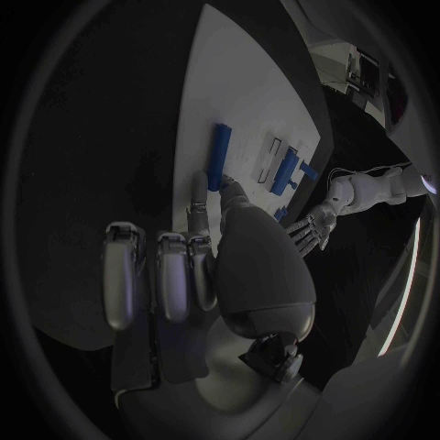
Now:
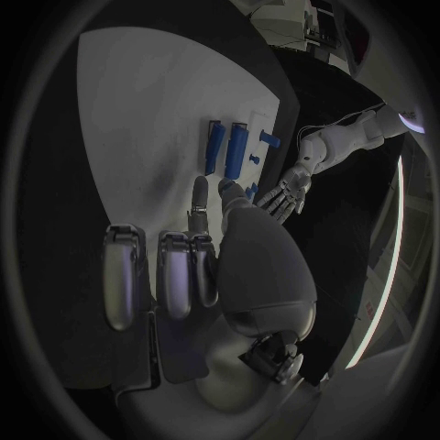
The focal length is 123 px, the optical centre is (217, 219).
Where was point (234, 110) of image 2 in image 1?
[288, 135]
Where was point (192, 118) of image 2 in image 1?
[261, 129]
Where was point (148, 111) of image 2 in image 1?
[235, 106]
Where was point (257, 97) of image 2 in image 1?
[305, 129]
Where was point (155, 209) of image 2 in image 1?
[211, 194]
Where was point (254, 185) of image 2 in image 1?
[284, 208]
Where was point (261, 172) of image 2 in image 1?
[291, 198]
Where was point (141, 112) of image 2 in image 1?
[230, 104]
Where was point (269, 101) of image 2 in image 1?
[313, 136]
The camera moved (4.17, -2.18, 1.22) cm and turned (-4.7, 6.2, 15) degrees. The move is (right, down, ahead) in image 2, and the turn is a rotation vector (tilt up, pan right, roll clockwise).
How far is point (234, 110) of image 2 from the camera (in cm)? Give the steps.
Match in image 1: (288, 135)
Lens distortion: too large to triangulate
Estimated depth ~ 15.6 cm
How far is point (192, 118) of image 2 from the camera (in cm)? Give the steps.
Match in image 1: (261, 129)
Lens distortion: too large to triangulate
Estimated depth ~ 11.7 cm
